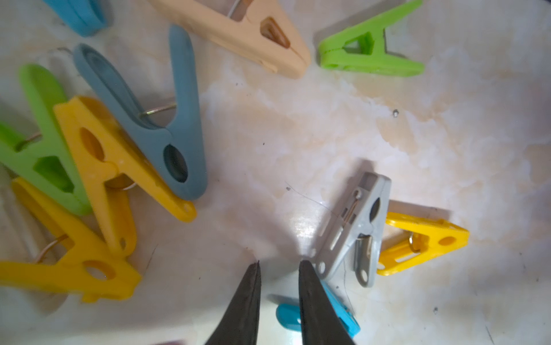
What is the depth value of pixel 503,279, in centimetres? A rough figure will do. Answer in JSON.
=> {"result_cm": 13}
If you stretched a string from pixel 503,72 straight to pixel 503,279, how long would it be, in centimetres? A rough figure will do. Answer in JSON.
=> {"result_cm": 13}
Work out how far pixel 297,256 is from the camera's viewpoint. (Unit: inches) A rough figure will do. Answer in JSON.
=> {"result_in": 4}
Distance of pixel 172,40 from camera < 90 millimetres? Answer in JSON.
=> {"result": true}
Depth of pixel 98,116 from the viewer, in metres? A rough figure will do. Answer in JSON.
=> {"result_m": 0.06}
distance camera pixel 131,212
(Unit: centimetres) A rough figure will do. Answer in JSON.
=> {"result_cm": 8}
